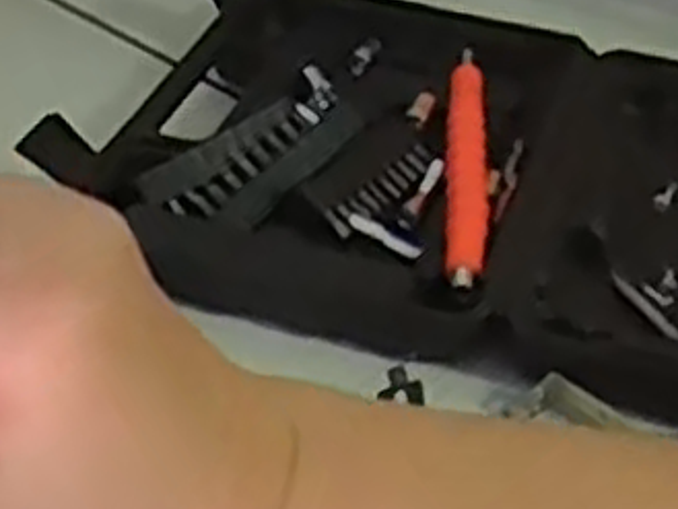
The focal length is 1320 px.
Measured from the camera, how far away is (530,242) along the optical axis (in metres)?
0.503

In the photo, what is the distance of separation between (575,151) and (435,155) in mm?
62

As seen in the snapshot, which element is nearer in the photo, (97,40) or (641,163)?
(641,163)

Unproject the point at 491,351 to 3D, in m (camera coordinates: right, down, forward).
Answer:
(0.054, 0.035, 0.469)

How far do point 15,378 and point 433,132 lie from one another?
0.373 metres

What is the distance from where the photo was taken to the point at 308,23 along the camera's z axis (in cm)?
64.3

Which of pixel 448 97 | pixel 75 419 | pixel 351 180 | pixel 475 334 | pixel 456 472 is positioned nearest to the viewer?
pixel 75 419

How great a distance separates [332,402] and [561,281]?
21.2 centimetres

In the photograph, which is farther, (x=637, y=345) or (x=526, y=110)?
(x=526, y=110)

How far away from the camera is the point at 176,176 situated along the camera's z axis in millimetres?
517

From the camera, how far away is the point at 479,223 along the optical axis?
504mm

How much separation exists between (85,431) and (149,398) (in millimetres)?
12

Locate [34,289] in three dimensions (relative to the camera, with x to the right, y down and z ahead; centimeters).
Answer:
(-4.9, 0.6, 22.0)

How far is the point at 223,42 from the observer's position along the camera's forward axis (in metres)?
0.609

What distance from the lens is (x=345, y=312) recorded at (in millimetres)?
483

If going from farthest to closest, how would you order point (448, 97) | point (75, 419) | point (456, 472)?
point (448, 97) > point (456, 472) > point (75, 419)

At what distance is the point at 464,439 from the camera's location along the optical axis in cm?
28.5

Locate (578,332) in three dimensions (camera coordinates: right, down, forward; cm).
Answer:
(8.5, 2.8, 46.4)

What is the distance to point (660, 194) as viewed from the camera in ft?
1.807

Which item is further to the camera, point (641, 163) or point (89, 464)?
point (641, 163)

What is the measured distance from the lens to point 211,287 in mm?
498

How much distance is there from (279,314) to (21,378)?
27.2cm

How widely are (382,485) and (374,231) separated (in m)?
0.249
